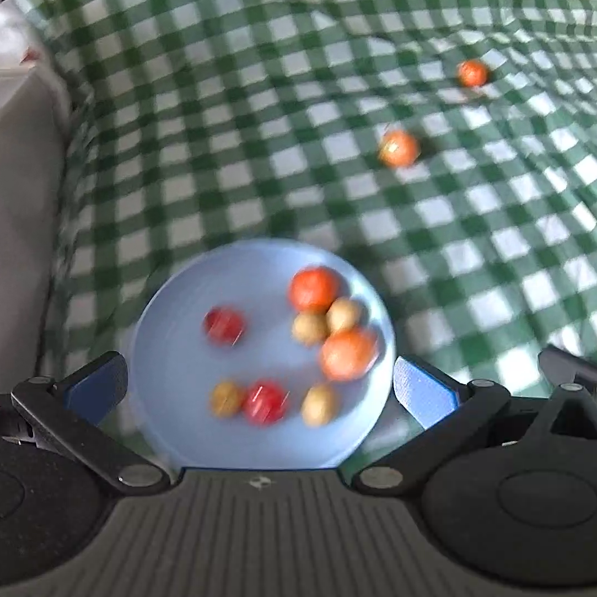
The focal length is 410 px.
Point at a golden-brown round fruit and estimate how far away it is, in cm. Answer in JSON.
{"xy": [319, 410], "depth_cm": 26.3}
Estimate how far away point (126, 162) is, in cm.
46.4
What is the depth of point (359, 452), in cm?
26.3
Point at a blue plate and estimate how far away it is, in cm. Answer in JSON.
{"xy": [175, 367], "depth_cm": 30.4}
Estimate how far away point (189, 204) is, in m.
0.413
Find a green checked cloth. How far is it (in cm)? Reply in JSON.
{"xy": [240, 44], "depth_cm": 50.9}
